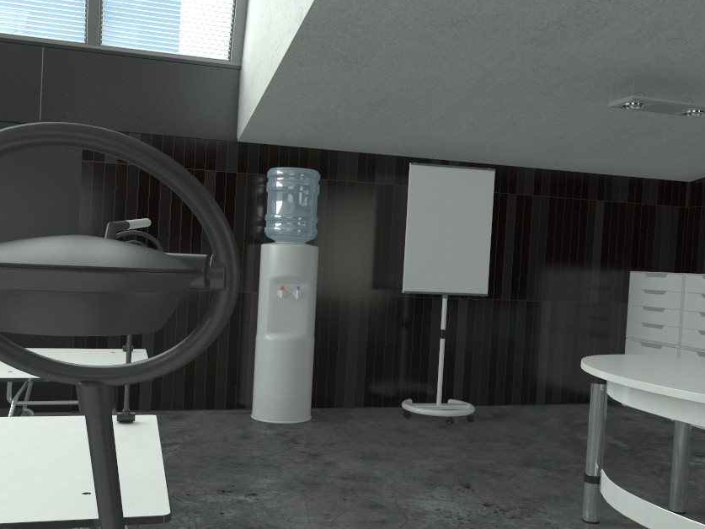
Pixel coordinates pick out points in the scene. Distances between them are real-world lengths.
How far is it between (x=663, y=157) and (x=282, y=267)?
3158 millimetres

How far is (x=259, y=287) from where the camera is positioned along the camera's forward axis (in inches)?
207

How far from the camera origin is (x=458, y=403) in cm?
577

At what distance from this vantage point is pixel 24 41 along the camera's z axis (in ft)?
16.6

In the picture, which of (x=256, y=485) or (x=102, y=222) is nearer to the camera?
(x=256, y=485)

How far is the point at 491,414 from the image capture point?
584 cm

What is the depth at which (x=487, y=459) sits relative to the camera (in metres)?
4.45

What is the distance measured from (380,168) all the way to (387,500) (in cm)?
293

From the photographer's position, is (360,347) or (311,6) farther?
(360,347)

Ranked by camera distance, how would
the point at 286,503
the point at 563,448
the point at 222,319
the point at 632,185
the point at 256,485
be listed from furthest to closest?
the point at 632,185 → the point at 563,448 → the point at 256,485 → the point at 286,503 → the point at 222,319

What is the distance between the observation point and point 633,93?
4.59 meters

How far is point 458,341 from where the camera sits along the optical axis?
6.06 metres

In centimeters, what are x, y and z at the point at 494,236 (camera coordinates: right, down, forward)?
(116, -23, 612)

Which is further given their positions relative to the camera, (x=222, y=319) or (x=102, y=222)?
(x=102, y=222)

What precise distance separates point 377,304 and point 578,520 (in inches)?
106

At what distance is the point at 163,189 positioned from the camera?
5.34 meters

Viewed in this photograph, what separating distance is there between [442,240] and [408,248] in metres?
0.27

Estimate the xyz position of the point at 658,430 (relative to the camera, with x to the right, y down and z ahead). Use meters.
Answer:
(2.26, 1.22, 5.52)

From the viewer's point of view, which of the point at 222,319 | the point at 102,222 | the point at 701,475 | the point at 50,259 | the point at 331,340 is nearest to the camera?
the point at 50,259

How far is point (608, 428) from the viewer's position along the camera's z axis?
18.1ft

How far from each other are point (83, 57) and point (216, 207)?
5.36 metres

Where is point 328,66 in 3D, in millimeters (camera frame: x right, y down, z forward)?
(-132, -1100, 4188)

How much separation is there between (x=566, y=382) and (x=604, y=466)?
1.99 m
